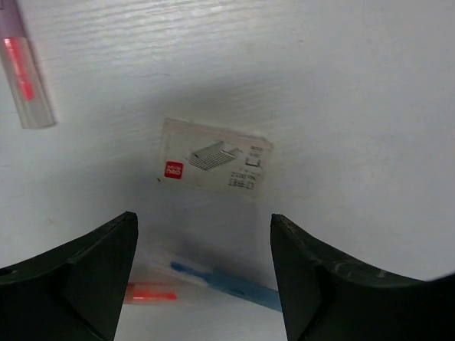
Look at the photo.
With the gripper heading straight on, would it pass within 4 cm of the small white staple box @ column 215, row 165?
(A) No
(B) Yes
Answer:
B
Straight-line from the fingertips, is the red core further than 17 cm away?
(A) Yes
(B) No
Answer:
B
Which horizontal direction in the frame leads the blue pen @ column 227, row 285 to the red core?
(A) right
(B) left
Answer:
B
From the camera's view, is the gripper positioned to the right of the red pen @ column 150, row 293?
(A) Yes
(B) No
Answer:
A
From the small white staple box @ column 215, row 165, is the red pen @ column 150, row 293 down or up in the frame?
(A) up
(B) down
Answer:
B
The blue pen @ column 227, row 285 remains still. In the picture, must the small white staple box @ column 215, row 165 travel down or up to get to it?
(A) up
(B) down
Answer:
B
